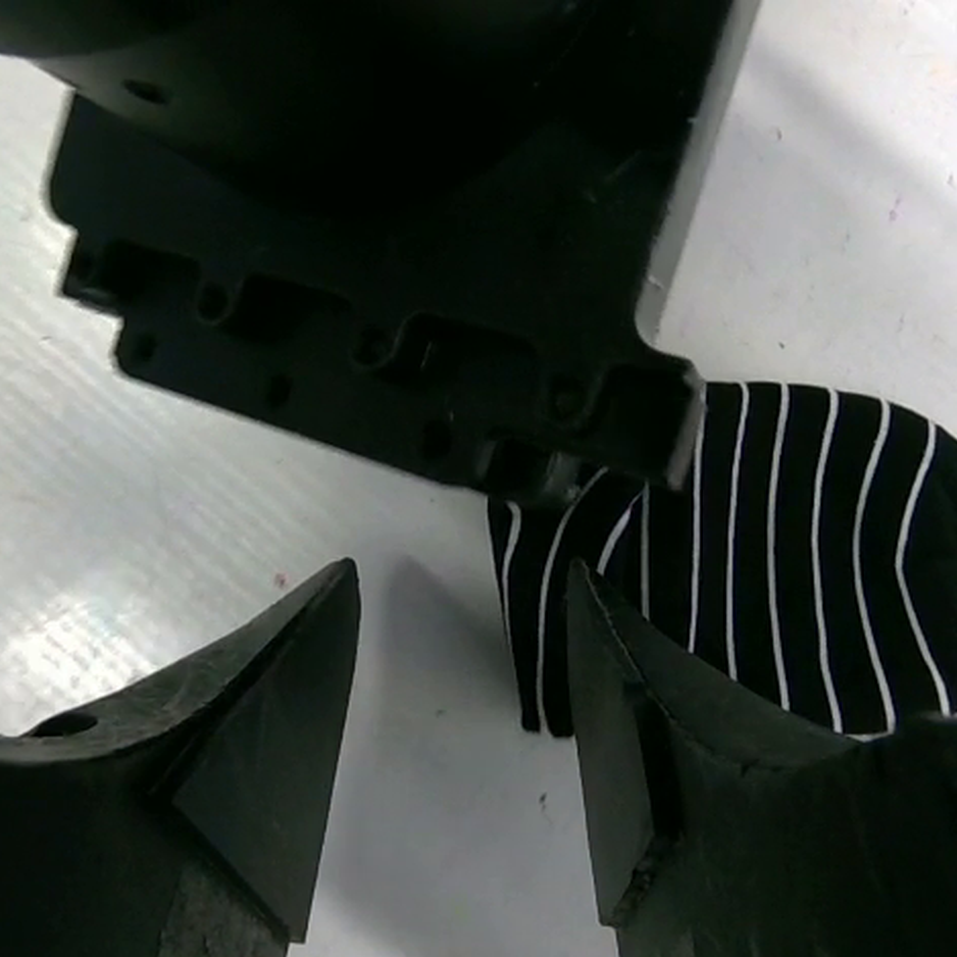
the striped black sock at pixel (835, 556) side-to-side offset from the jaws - right: 0.09 meters
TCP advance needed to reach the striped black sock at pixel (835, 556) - 0.03 meters
